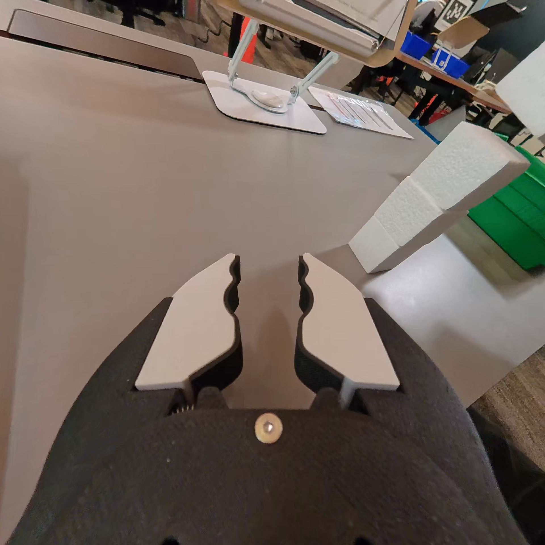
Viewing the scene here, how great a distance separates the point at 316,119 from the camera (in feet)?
1.581

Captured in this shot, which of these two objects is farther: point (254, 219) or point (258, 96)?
point (258, 96)

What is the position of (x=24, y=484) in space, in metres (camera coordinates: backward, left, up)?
(-0.108, 0.117, -0.100)

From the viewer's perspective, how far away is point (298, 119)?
45.3 cm

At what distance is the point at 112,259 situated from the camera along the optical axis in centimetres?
18.2

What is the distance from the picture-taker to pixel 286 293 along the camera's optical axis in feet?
0.716

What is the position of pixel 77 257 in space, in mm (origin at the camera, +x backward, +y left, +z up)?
(-174, 148, 11)

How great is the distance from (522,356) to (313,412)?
0.377 m

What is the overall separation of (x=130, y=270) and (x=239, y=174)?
0.186m

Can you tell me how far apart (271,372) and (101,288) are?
0.140 meters

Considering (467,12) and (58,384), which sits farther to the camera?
(467,12)

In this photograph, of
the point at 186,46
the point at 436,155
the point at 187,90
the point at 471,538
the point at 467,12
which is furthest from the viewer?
the point at 467,12

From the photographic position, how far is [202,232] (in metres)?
0.226

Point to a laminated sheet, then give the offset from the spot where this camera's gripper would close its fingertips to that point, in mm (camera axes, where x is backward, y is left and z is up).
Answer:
[360, 112], offset (-478, -240, 426)

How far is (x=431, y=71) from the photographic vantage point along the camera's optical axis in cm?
188.5

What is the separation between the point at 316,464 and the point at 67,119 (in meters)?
0.373

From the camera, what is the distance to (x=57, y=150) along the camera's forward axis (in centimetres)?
22.3

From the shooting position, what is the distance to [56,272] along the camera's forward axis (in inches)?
6.44
